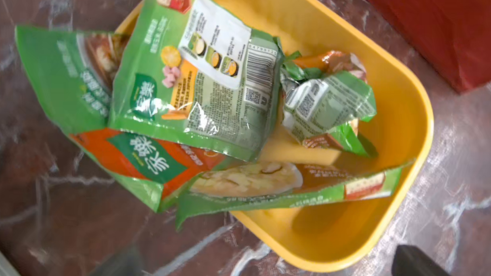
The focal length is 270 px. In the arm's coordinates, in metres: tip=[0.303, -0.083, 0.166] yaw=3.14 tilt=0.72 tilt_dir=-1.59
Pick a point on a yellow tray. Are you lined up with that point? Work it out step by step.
Yellow tray: at (323, 236)
Where the gripper would land if lowered vertically: (264, 218)
Error right in the picture ≈ 0.051 m
Error up in the picture ≈ -0.017 m
Picture right, in the arm's axes = (cos(yaw), sin(yaw)) = (cos(3.14), sin(3.14)) = (-1.000, 0.002)
Picture up, in the arm's axes = (-sin(yaw), cos(yaw)) = (-0.002, -1.000)
Move = error right × picture right + error up × picture up = 0.051 × (-1.000, 0.002) + (-0.017) × (-0.002, -1.000) = (-0.051, 0.017) m
Goal = tip + move = (0.303, -0.083) + (-0.051, 0.017) = (0.252, -0.066) m
Length of the move = √((-0.051)² + 0.017²) = 0.054 m
Lined up (within 0.02 m)? 0.054 ≥ 0.02, so no
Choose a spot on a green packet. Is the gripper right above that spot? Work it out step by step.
Green packet: at (196, 85)
Where the gripper would land if lowered vertically: (264, 218)
Error right in the picture ≈ -0.054 m
Error up in the picture ≈ 0.097 m
Picture right, in the arm's axes = (cos(yaw), sin(yaw)) = (cos(3.14), sin(3.14)) = (-1.000, 0.002)
Picture up, in the arm's axes = (-sin(yaw), cos(yaw)) = (-0.002, -1.000)
Move = error right × picture right + error up × picture up = -0.054 × (-1.000, 0.002) + 0.097 × (-0.002, -1.000) = (0.054, -0.097) m
Goal = tip + move = (0.303, -0.083) + (0.054, -0.097) = (0.357, -0.180) m
Length of the move = √(0.054² + (-0.097)²) = 0.111 m
Lined up (within 0.02 m)? 0.111 ≥ 0.02, so no
